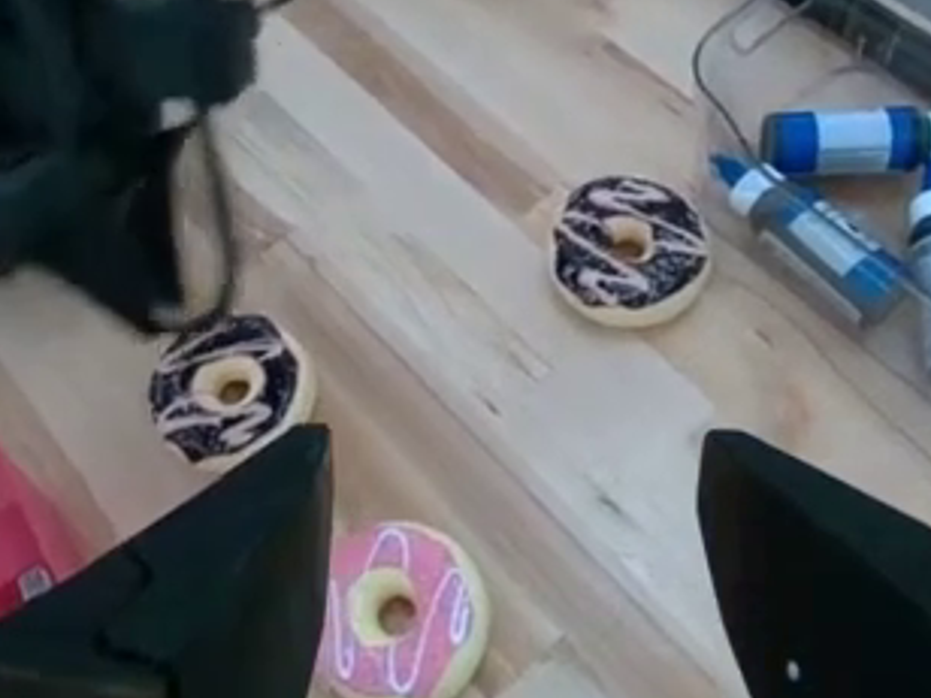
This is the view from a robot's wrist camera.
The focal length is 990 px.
> the depth at the pink frosted donut at x=397, y=669? Give it in mm. Tell me briefly.
Looking through the camera, the pink frosted donut at x=397, y=669 is about 416 millimeters away.
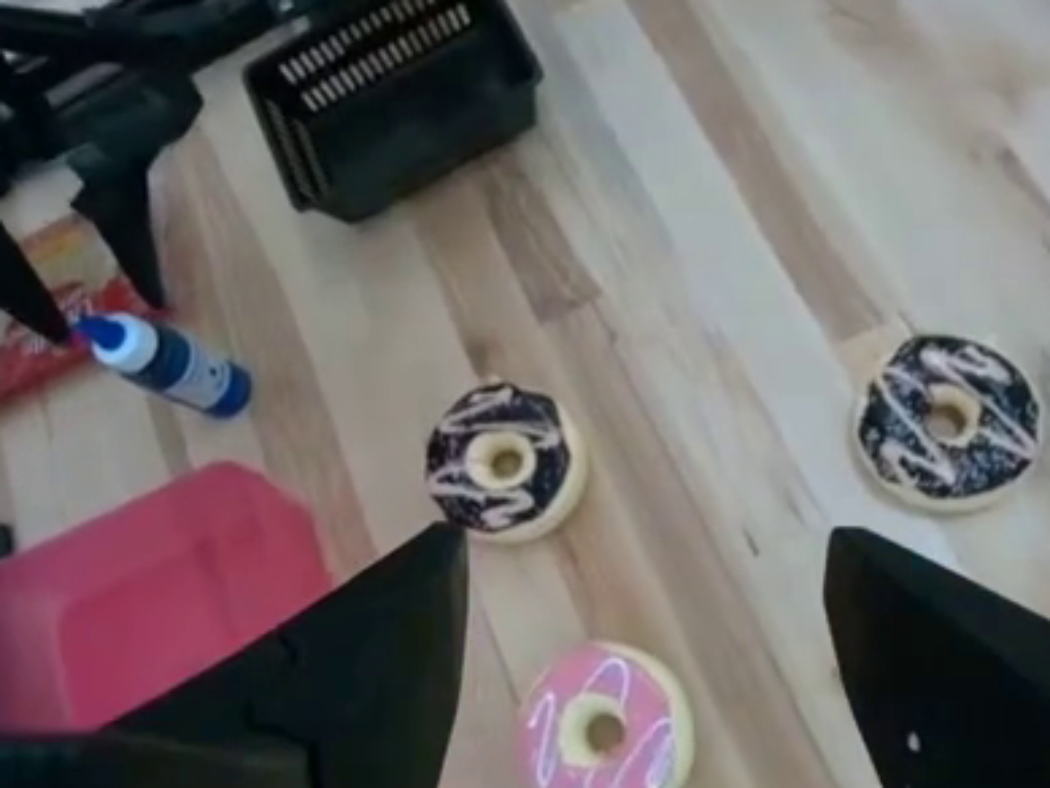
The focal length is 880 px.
> the depth at the bottle at x=168, y=365? Give it in mm. Tell me briefly.
Looking through the camera, the bottle at x=168, y=365 is about 456 millimeters away.
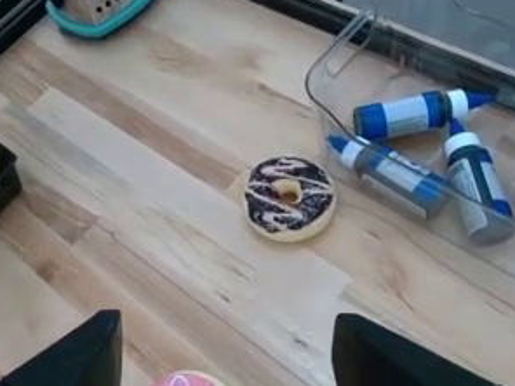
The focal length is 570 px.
> the depth at the doughnut at x=289, y=190? Give it in mm. Tell me briefly.
Looking through the camera, the doughnut at x=289, y=190 is about 512 millimeters away.
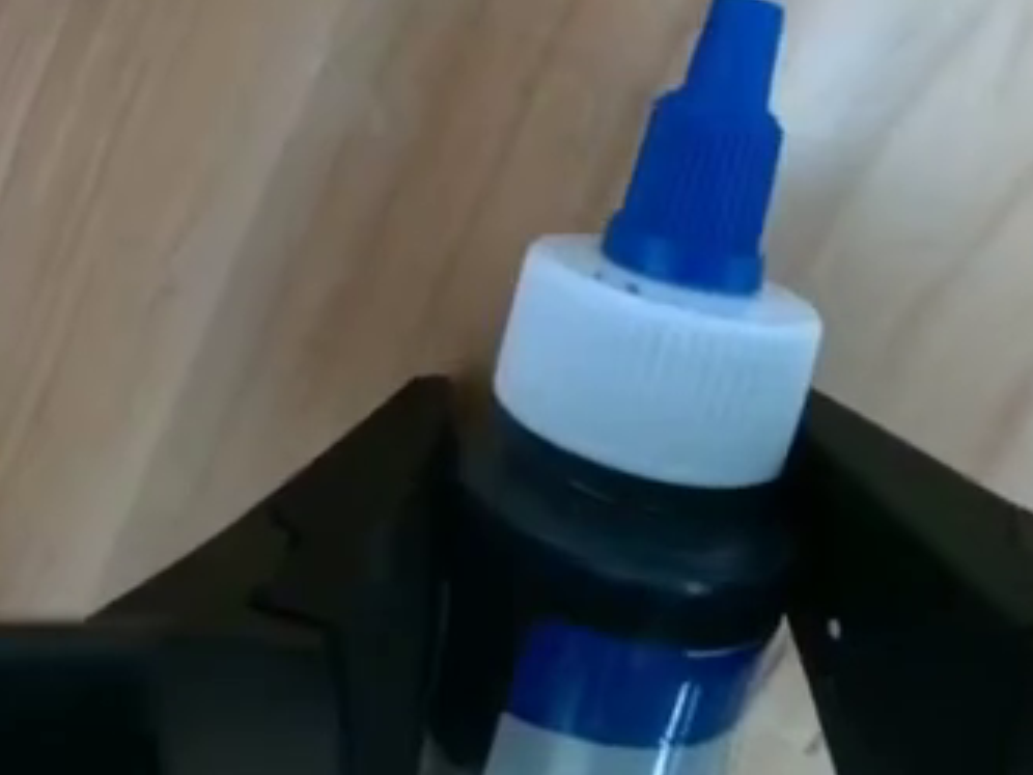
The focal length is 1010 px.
> the depth at the white cap? Give it in mm. Tell me briefly.
Looking through the camera, the white cap is about 83 millimeters away.
